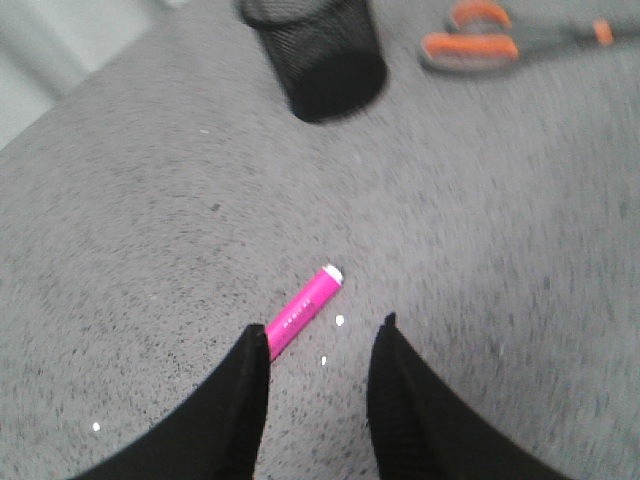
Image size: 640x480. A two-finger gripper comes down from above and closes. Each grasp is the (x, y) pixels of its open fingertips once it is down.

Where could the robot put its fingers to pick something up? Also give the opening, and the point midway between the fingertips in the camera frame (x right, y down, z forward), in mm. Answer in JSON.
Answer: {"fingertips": [[290, 289], [328, 326]], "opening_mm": 36, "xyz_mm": [-7, 52, 292]}

